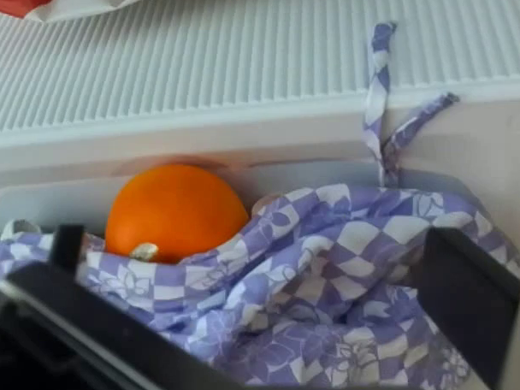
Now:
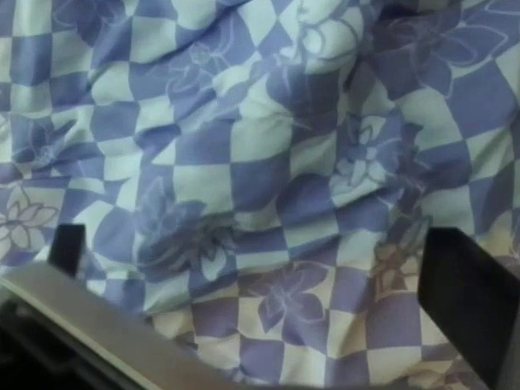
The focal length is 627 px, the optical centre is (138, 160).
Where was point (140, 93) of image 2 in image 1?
hidden
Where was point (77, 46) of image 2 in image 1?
hidden
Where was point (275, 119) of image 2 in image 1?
out of view
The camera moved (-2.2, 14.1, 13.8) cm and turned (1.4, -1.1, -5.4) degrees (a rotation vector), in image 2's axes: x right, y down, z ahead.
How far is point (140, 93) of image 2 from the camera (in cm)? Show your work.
Same point in image 1: hidden, so can't triangulate
Estimated depth ≈ 19.1 cm
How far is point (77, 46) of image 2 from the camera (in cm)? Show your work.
Same point in image 1: hidden, so can't triangulate
Estimated depth ≈ 19.5 cm
